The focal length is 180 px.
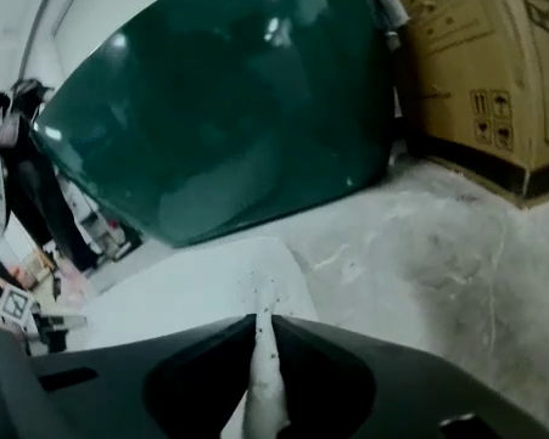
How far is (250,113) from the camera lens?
32.6cm

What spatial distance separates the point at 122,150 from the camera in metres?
0.344

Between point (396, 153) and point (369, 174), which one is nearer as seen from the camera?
point (369, 174)

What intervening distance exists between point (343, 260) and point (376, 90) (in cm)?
34.9

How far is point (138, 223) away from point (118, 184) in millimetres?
135

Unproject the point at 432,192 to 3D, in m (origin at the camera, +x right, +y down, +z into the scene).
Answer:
(0.339, -0.060, 0.329)

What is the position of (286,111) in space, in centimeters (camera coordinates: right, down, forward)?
(2.5, -20.7, 32.7)

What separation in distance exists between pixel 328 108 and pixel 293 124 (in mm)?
74

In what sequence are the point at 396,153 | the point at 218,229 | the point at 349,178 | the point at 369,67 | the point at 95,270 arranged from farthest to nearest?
the point at 95,270 → the point at 396,153 → the point at 218,229 → the point at 349,178 → the point at 369,67

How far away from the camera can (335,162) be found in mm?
390

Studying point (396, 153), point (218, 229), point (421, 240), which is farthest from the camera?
point (396, 153)

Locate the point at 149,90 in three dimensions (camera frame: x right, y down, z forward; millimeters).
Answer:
(-244, -260, 280)

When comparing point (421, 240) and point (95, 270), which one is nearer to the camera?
point (421, 240)

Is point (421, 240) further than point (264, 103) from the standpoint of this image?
No

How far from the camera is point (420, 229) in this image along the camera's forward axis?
26.4 centimetres

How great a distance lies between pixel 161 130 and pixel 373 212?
471mm

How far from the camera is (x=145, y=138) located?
33.5 cm

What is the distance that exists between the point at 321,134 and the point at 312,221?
187 mm

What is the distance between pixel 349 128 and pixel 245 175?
0.800ft

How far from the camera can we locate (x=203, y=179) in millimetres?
400

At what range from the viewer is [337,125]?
346 mm

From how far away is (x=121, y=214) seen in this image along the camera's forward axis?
459 millimetres

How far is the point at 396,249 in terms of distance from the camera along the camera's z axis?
9.91 inches
